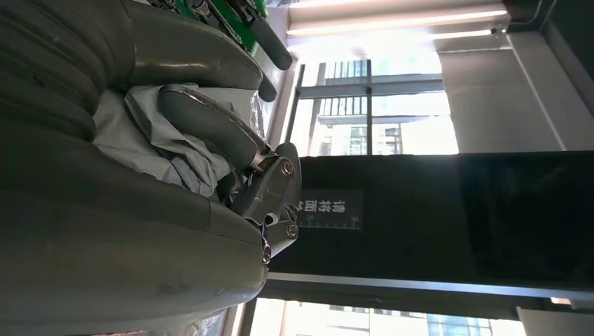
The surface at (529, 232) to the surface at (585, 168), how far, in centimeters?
About 7.7 centimeters.
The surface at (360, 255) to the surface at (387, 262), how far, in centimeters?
About 2.3 centimeters.
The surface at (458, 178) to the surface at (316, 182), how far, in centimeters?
About 13.4 centimeters.
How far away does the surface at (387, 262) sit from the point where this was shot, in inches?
About 10.3 inches.
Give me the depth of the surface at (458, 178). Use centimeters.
About 27.6 centimeters.
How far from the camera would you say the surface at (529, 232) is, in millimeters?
About 242 millimeters.
